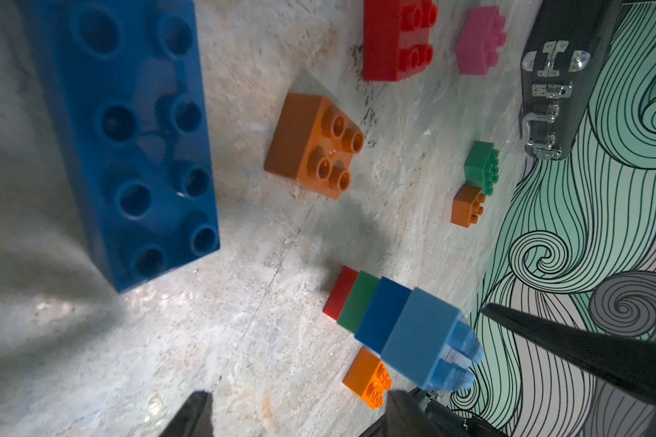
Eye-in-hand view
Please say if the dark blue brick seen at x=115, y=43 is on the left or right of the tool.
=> left
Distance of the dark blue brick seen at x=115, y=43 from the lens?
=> 6.4 cm
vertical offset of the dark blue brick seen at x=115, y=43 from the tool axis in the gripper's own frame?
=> up by 9.0 cm
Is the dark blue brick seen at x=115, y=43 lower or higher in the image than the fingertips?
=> higher
